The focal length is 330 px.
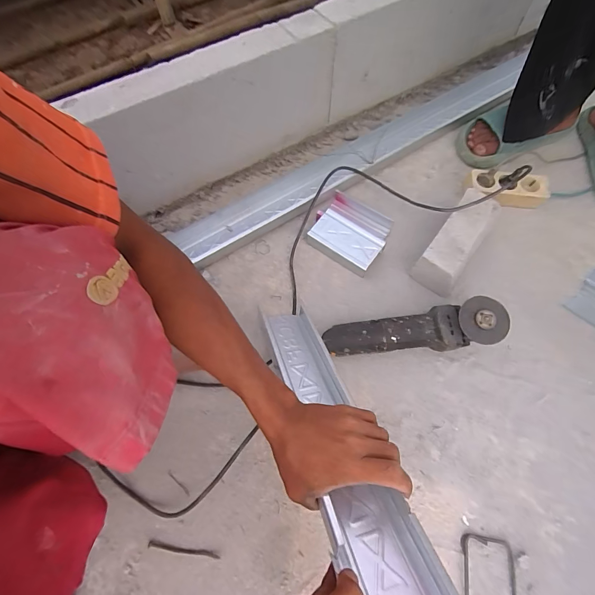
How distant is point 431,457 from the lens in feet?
1.65

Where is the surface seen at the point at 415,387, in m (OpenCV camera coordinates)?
(0.195, 0.149, 0.546)

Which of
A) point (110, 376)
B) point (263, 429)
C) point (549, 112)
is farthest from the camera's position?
point (549, 112)

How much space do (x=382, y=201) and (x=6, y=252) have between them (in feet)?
2.13

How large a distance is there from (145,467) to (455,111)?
99.2cm

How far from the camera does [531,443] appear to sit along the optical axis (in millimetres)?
510

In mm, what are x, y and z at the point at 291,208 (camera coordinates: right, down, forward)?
(-12, -181, 674)

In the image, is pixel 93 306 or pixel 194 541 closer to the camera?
pixel 93 306

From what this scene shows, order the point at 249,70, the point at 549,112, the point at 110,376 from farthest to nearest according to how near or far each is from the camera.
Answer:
the point at 549,112 > the point at 249,70 > the point at 110,376

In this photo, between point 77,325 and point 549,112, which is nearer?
point 77,325

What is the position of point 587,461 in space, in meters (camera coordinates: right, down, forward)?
(0.438, 0.248, 0.499)

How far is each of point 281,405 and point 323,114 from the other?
25.30 inches

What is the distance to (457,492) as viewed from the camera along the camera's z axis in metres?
0.48

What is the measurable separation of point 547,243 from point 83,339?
797 mm

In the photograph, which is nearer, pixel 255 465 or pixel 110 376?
pixel 110 376

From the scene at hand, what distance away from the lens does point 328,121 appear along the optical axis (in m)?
0.74

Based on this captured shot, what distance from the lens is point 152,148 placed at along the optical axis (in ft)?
1.82

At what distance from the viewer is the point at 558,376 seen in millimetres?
552

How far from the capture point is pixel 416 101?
831mm

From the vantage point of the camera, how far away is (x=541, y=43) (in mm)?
549

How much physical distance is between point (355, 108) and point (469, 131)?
0.26m

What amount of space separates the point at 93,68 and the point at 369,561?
223.2 centimetres

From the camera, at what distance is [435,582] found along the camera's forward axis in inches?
10.95
